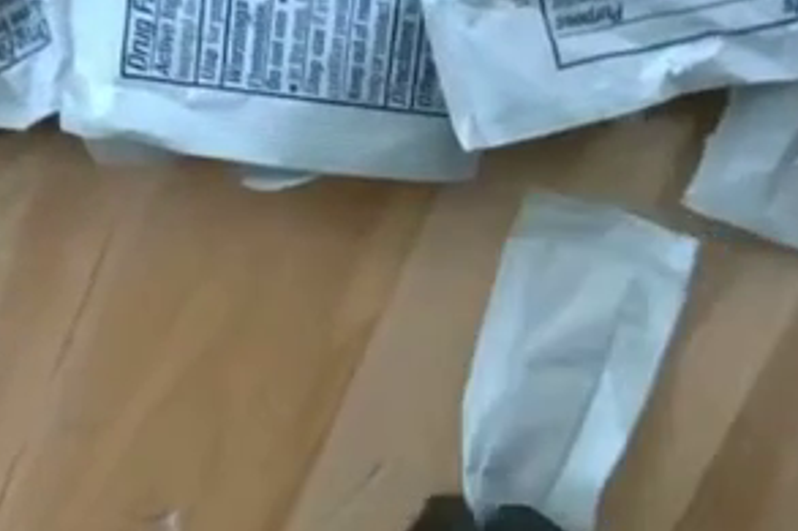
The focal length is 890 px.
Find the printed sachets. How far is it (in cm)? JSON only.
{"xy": [262, 25], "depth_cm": 8.4}
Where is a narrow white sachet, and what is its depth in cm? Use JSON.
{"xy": [559, 379], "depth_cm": 10.3}
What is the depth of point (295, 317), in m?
0.103
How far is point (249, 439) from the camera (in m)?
0.107
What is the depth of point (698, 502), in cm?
10.7
